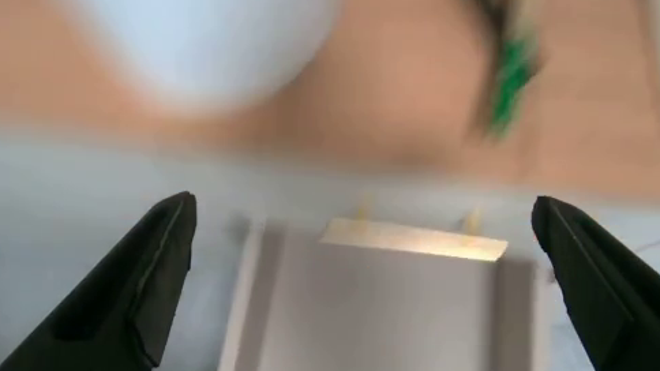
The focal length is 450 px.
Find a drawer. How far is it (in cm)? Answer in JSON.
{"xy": [383, 363], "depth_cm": 63.7}
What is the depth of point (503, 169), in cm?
26.9
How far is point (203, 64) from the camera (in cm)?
23.3
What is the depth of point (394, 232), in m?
0.393
